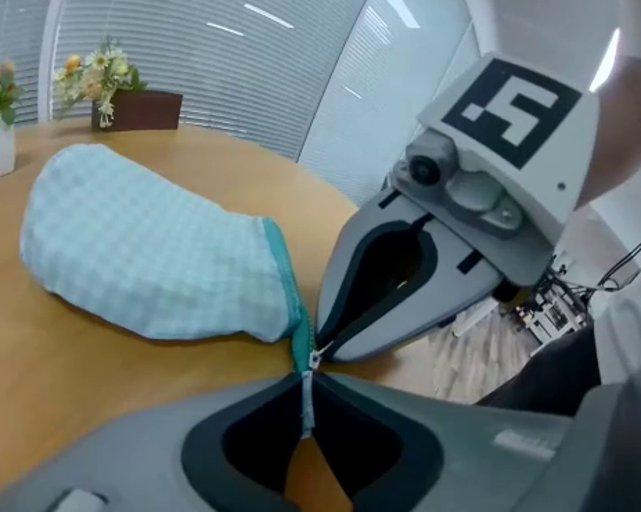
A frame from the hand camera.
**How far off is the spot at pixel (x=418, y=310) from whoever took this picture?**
From the lens, the spot at pixel (x=418, y=310) is about 0.097 m away.

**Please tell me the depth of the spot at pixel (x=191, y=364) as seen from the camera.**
Seen from the camera, the spot at pixel (x=191, y=364) lies at a depth of 0.089 m.

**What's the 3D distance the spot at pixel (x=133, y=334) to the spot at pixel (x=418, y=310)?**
The direct distance between the spot at pixel (x=133, y=334) and the spot at pixel (x=418, y=310) works out to 0.150 m.

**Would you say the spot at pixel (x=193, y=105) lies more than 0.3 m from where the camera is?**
yes

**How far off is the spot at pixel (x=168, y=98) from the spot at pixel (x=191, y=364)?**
The straight-line distance between the spot at pixel (x=191, y=364) and the spot at pixel (x=168, y=98) is 0.648 m.

